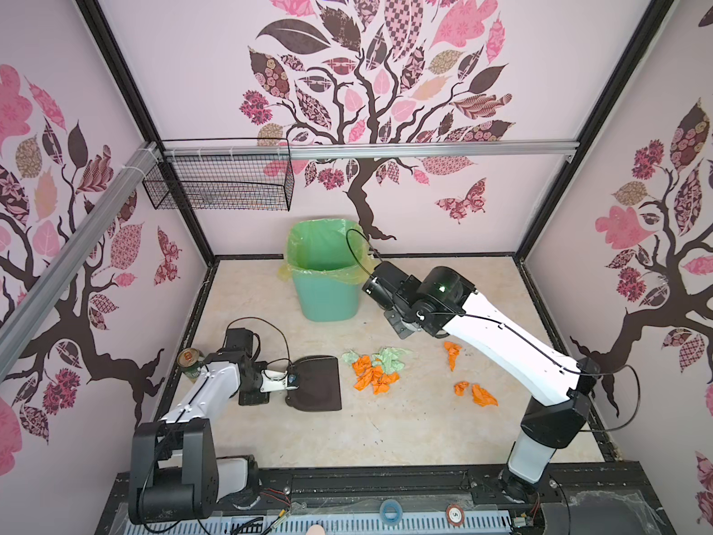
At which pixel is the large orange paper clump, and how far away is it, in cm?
(371, 375), 92.1 cm
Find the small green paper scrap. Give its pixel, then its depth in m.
(352, 355), 0.956 m
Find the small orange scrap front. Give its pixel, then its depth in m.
(459, 388), 0.897 m
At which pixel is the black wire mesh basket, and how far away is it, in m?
(260, 180), 0.809 m
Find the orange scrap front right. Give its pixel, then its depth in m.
(480, 395), 0.879 m
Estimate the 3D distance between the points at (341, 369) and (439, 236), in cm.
62.5
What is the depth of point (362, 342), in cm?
100.6
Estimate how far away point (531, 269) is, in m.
1.251
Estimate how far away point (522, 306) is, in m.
1.099
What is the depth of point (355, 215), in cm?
114.8
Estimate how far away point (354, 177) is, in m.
1.040
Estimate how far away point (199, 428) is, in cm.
43.2
